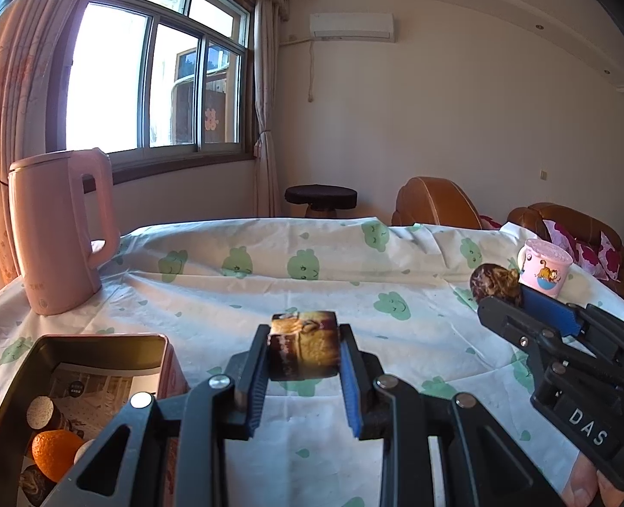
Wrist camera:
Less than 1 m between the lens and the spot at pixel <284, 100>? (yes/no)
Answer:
No.
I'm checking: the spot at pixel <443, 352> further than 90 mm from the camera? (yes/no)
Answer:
Yes.
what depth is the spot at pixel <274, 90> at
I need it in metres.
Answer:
Approximately 2.035 m.
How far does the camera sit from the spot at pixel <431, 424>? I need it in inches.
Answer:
Approximately 2.4 in.
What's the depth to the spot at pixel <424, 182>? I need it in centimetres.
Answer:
Approximately 138.2 cm.
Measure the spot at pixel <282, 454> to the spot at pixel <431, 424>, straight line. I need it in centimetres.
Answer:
Approximately 12.0 cm.
